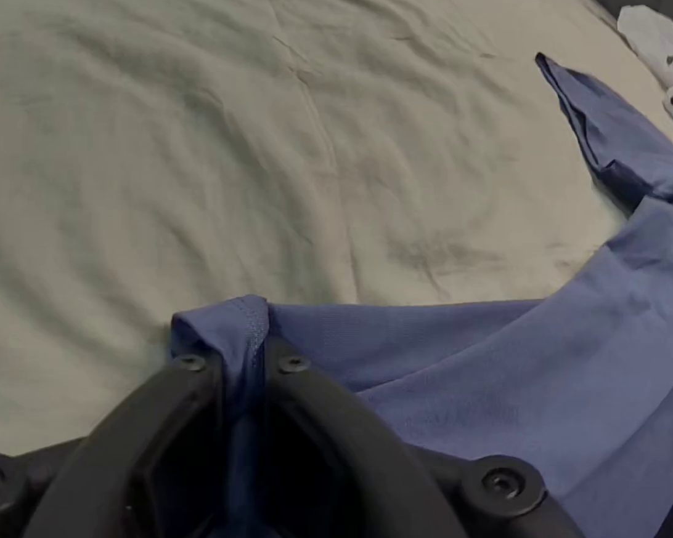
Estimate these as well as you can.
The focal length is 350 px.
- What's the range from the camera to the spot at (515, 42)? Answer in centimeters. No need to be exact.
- 28 cm
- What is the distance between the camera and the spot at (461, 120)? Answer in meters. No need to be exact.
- 0.19 m
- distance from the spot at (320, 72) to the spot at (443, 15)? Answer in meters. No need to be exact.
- 0.18 m
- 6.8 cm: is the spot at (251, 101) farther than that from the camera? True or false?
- True
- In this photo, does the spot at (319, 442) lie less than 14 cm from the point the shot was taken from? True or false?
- True
